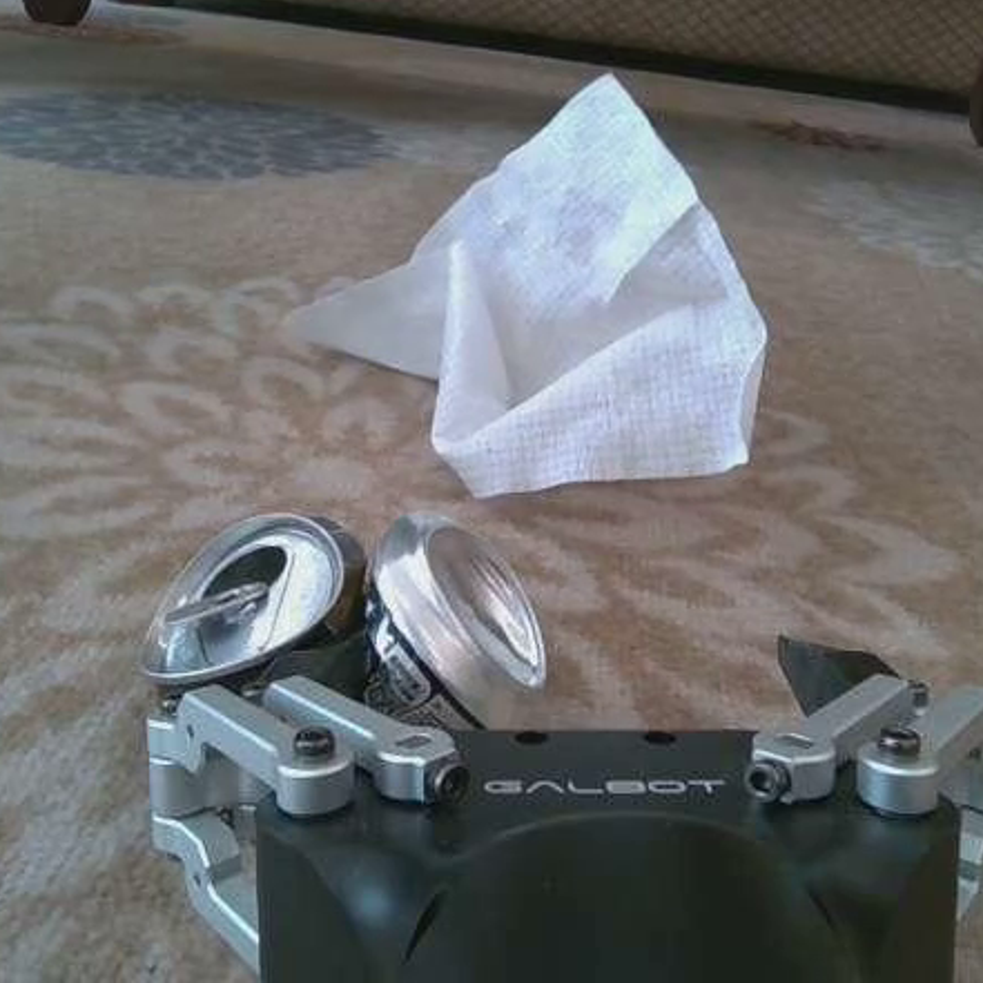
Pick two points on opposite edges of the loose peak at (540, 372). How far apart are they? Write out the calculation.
Real span: about 12.9 cm
Edges: (438, 452), (719, 232)
Apparent span = sqrt((719 - 438)^2 + (452 - 232)^2) = 357 px
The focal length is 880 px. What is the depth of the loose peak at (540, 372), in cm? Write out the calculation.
Depth = focal length * real span / apparent span = 880 * 12.9 / 357 = 31.8 cm
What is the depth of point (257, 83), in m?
1.078
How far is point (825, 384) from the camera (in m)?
0.451
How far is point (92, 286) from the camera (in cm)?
45.1
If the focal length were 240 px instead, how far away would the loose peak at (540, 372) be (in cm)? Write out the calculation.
Depth = focal length * real span / apparent span = 240 * 12.9 / 357 = 8.7 cm
